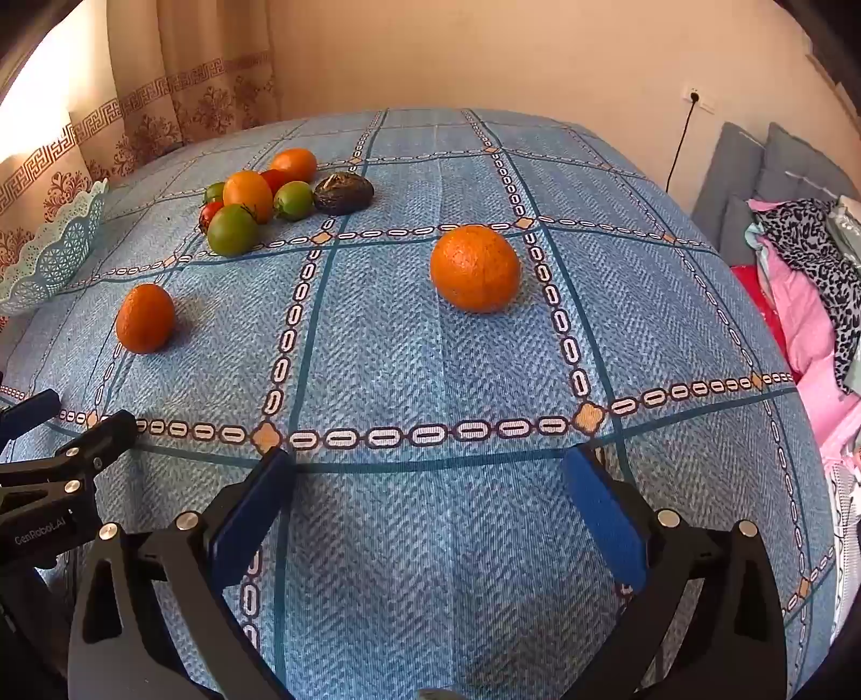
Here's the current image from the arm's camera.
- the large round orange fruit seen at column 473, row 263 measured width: 3.7 centimetres
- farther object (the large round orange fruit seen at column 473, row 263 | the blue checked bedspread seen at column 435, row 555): the large round orange fruit
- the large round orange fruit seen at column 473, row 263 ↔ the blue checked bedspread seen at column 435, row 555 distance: 10.6 centimetres
